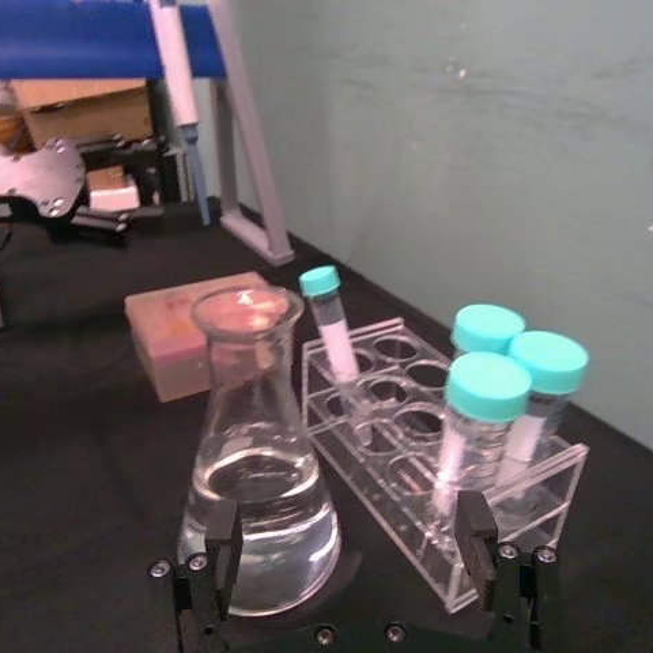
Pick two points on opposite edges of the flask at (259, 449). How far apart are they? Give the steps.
Real size ≈ 15.5 cm
Edge pixels: (259, 287), (259, 614)
Size in pixels = 614 − 287 = 327 px
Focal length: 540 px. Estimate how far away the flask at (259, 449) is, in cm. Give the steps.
Depth = focal length × real size / size in pixels = 540 × 15.5 / 327 = 25.6 cm
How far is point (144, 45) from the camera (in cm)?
49.8
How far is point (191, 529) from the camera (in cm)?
25.1
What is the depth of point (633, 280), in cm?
62.0
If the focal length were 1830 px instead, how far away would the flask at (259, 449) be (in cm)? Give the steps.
Depth = focal length × real size / size in pixels = 1830 × 15.5 / 327 = 86.7 cm
